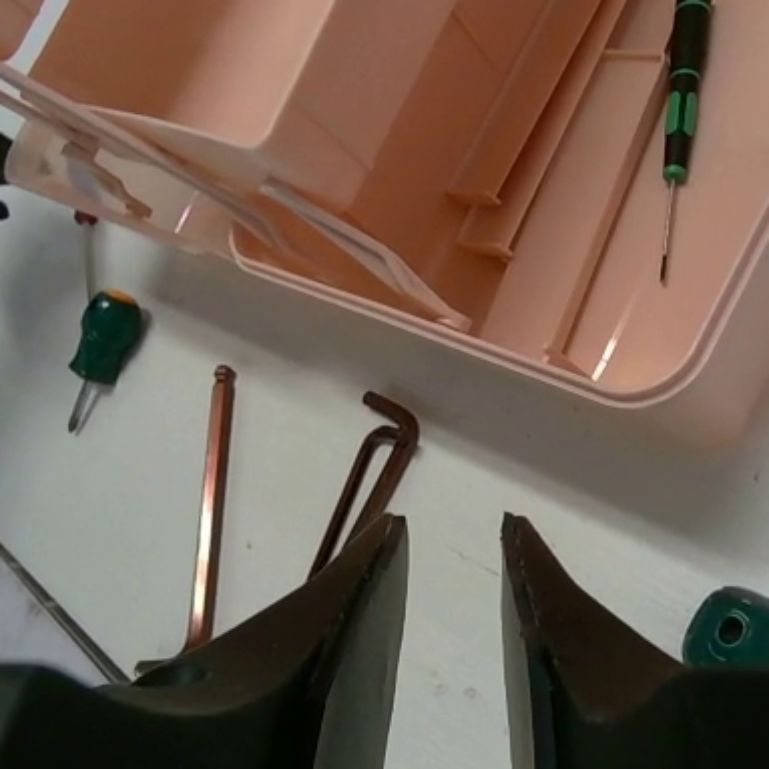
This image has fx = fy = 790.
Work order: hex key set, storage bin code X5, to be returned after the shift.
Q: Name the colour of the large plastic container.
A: Pale pink or peach
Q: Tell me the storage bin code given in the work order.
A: The storage bin code is X5.
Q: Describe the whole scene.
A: A plastic bin with compartments sits on a pale surface, with a slim precision screwdriver lying inside it. Hex keys and a stubby screwdriver are scattered on the surface nearby. The two dark jaws of a gripper reach in from the bottom of the view.
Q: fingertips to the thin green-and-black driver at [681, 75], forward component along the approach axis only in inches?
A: 10.7 inches
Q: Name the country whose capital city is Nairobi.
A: Nairobi is the capital of Kenya.
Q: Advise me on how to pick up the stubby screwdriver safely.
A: Grip it around its thick handle and keep the metal tip pointed away from anyone nearby.
